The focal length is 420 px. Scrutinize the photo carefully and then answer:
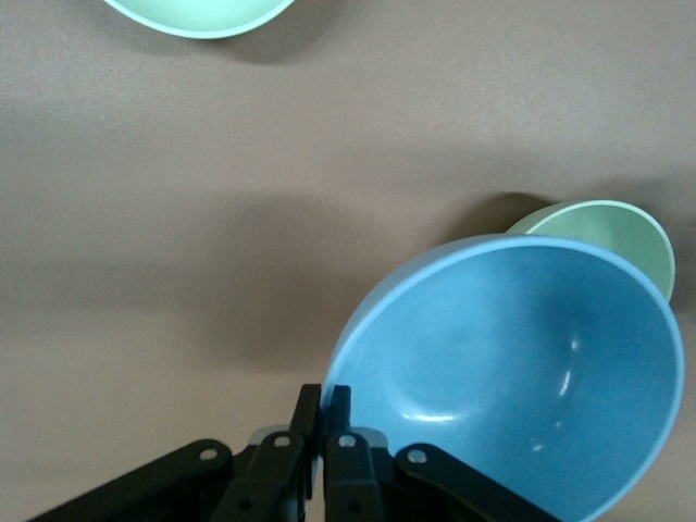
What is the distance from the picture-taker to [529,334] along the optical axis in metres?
0.18

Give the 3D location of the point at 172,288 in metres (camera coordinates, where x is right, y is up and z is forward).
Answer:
(-0.127, -0.016, 0.299)

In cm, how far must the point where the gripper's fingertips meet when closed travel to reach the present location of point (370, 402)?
2.8

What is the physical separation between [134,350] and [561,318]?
0.29 metres

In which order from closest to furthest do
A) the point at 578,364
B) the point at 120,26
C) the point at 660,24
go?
1. the point at 578,364
2. the point at 120,26
3. the point at 660,24

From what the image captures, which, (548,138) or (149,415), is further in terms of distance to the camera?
(149,415)

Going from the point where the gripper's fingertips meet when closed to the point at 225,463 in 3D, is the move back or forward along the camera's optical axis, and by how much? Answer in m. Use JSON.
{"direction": "back", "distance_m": 0.055}

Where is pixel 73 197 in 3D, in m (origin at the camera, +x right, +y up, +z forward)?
(-0.181, 0.044, 0.272)

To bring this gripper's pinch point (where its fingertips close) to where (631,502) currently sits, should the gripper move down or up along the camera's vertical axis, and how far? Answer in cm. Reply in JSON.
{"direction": "down", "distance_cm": 17.2}

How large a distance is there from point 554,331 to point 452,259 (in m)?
0.08

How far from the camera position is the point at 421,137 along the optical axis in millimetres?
285

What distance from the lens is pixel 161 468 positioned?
0.10 metres

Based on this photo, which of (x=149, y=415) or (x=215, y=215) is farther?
(x=149, y=415)

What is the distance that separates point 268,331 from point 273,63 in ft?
0.60

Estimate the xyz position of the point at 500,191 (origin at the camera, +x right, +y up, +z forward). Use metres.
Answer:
(0.108, 0.053, 0.304)

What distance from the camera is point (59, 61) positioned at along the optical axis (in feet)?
0.81

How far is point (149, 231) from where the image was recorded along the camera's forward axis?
0.932 ft

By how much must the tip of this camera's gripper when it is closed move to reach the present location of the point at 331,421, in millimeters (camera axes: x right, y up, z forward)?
(4, 13, -31)

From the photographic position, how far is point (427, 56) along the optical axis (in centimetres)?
26.9

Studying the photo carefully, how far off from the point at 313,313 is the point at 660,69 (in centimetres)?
29.8

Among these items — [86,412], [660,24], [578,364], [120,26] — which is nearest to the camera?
[578,364]

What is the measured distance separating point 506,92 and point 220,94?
0.615 ft

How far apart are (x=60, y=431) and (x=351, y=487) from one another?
335mm

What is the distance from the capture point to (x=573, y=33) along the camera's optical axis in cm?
27.5

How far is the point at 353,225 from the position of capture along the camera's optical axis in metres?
0.30

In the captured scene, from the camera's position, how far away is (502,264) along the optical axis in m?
0.17

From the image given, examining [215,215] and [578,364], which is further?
[215,215]
